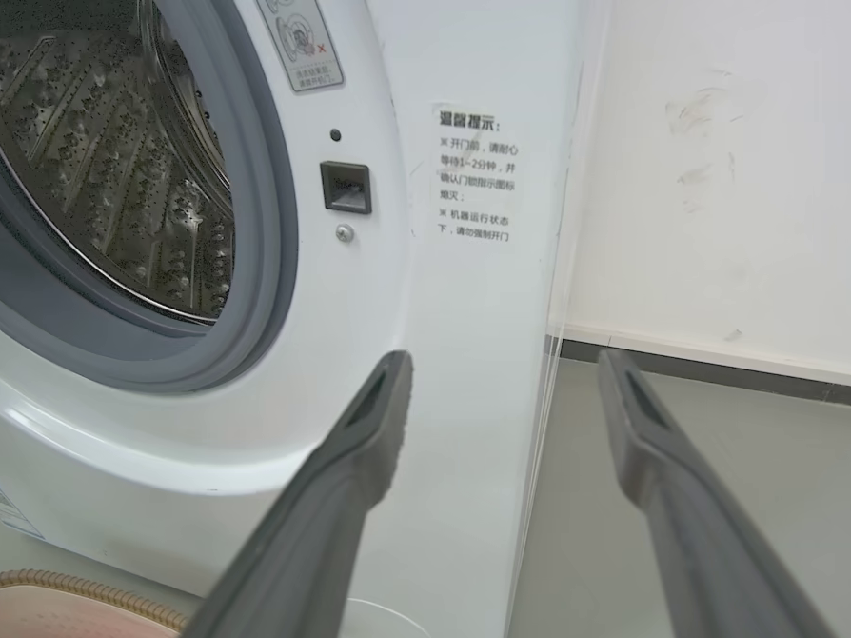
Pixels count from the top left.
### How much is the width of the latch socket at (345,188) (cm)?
Approx. 2.2 centimetres.

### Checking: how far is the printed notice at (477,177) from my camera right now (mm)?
Approx. 177 millimetres.

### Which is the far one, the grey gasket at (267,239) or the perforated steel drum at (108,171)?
The perforated steel drum.

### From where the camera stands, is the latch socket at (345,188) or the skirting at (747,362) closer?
The latch socket.

